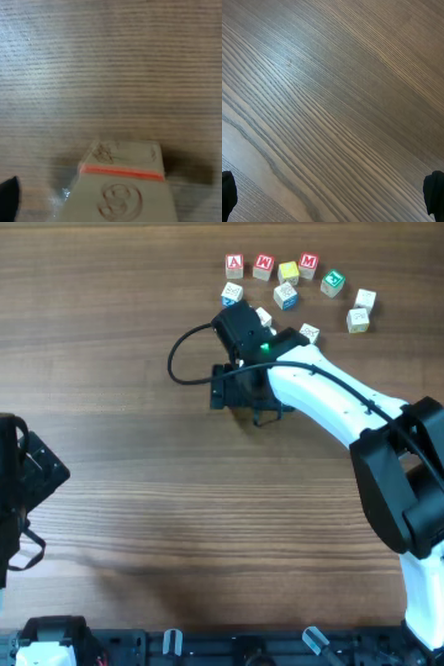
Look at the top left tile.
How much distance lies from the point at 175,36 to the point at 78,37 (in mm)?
42

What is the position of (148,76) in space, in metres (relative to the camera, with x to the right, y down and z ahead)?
(0.017, -0.015, 0.098)

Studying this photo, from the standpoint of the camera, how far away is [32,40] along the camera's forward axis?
0.103 metres

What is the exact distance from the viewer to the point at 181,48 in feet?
0.305

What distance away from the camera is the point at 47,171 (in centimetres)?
11.5

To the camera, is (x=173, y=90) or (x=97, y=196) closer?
(x=97, y=196)

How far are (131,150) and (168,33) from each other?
52mm

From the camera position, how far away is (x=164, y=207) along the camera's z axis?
59 mm

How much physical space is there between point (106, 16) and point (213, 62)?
0.164 ft

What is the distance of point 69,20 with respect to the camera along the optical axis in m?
0.098

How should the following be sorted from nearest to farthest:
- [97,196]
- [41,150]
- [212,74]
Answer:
[97,196] < [212,74] < [41,150]

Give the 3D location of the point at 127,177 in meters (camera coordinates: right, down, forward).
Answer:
(0.005, 0.022, 0.072)

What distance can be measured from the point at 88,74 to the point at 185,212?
0.270 ft

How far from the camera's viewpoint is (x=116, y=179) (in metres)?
0.071

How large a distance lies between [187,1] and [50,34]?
0.200 ft

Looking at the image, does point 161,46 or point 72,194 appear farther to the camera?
point 161,46

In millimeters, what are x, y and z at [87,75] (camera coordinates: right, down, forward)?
(-11, -16, 102)

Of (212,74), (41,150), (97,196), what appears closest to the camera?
(97,196)

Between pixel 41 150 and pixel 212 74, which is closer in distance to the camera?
pixel 212 74

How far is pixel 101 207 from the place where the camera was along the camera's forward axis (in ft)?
0.189

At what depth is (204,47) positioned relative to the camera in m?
0.091

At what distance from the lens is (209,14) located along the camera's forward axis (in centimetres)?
8.9

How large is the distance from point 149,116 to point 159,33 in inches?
1.44
